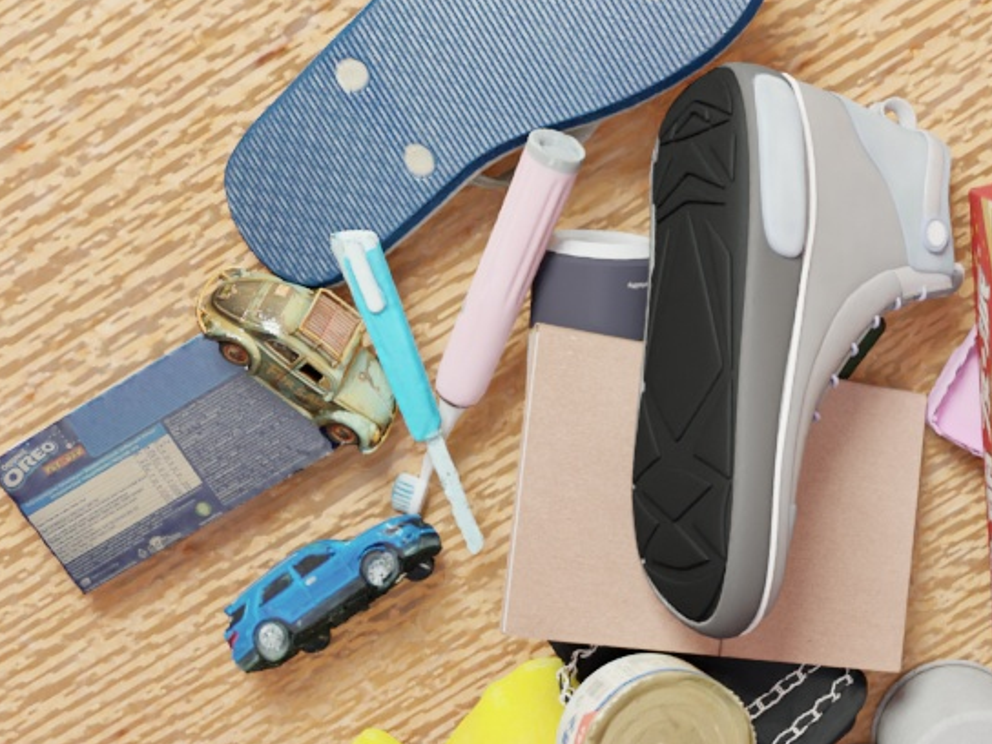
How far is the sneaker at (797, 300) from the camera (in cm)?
77.2
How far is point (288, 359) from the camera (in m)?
0.77
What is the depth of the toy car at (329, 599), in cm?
83.8
